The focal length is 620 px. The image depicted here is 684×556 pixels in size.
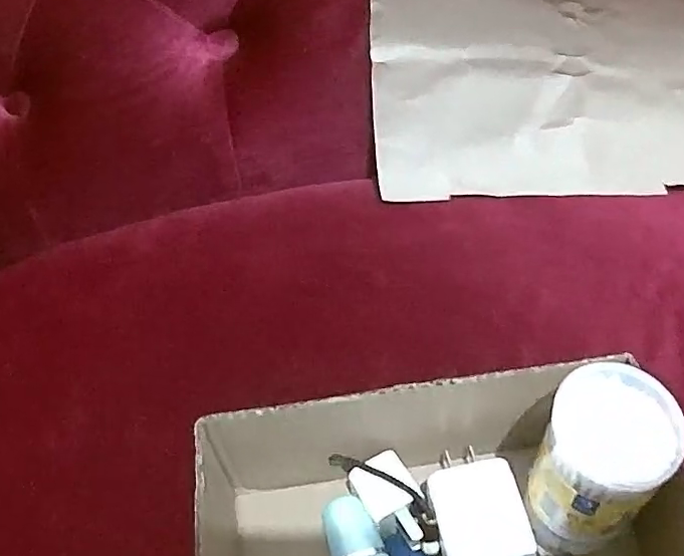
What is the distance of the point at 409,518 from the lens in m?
0.275

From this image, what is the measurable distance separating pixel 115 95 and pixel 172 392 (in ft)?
0.897

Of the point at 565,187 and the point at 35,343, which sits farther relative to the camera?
the point at 565,187

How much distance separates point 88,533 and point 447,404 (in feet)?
0.687

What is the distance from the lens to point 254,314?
1.373ft

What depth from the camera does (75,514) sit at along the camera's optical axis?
0.313 meters

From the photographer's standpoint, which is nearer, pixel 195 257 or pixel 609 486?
pixel 609 486

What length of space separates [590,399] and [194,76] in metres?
0.401

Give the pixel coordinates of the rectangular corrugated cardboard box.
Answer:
(229, 550)

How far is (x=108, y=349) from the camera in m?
0.411

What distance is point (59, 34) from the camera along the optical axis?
0.456 m

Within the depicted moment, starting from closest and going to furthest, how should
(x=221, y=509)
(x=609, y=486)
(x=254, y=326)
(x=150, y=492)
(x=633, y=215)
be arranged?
(x=609, y=486) → (x=221, y=509) → (x=150, y=492) → (x=254, y=326) → (x=633, y=215)

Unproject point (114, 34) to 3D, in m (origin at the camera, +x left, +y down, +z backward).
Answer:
(0.180, -0.213, -0.463)

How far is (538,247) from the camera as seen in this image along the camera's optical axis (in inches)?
17.37

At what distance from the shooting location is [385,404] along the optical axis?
28.0cm

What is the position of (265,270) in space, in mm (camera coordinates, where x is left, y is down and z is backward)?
(55, -6, -453)

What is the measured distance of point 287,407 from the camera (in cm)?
27.4

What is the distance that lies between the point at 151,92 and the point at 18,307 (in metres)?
0.210
